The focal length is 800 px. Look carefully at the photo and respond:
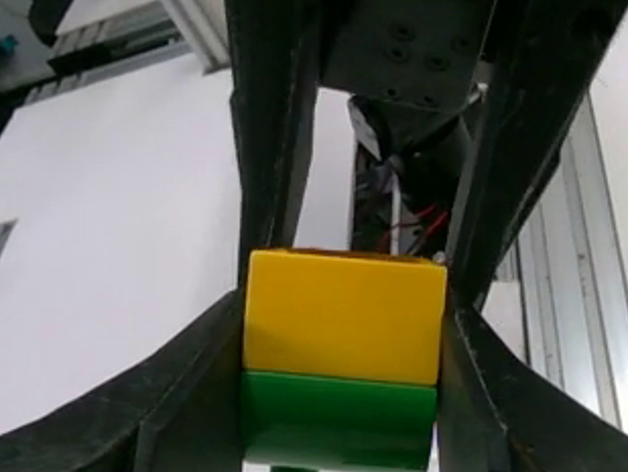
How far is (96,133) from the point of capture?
890 mm

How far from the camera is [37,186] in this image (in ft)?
2.85

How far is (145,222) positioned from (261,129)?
60.5 centimetres

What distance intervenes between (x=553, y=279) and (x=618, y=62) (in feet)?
0.71

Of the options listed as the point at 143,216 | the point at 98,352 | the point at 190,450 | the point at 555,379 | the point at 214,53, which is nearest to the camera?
the point at 190,450

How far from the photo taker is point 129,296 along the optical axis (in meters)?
0.69

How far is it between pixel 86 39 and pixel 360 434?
1.04m

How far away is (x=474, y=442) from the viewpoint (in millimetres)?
87

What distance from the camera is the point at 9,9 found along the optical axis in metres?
2.60

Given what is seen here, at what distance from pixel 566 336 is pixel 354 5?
35.8 centimetres

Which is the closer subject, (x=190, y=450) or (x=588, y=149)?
(x=190, y=450)

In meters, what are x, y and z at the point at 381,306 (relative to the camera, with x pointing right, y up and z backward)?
(0.011, -0.011, -0.127)

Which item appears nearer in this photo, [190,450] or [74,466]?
[74,466]

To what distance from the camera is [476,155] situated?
15.6 centimetres

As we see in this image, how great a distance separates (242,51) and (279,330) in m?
0.06

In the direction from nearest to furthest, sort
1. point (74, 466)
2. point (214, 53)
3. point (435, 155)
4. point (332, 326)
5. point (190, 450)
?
point (74, 466) < point (190, 450) < point (332, 326) < point (435, 155) < point (214, 53)

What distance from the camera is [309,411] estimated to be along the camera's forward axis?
0.423 ft

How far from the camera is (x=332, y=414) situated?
0.421 ft

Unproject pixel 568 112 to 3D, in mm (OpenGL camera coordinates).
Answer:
(48, 23, -148)

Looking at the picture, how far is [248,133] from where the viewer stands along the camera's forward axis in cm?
15.7

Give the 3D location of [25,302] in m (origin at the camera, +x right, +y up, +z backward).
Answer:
(-0.260, -0.059, -0.743)

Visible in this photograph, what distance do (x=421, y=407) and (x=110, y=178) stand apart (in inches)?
28.77

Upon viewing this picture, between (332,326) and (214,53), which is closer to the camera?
(332,326)
